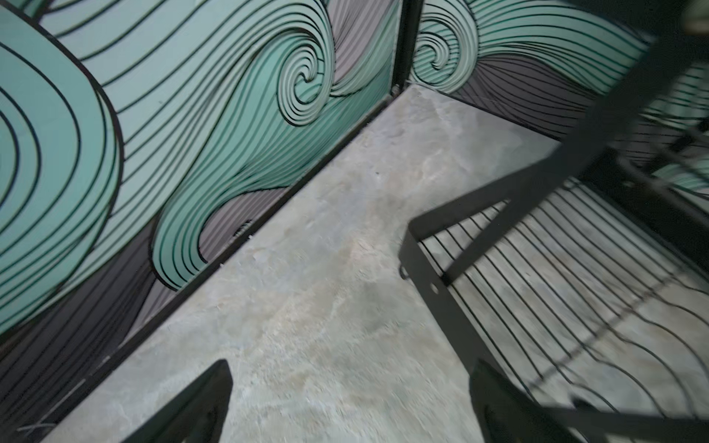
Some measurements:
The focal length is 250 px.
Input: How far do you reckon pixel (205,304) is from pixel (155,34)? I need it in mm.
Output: 225 millimetres
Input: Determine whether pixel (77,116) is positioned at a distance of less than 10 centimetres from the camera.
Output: No
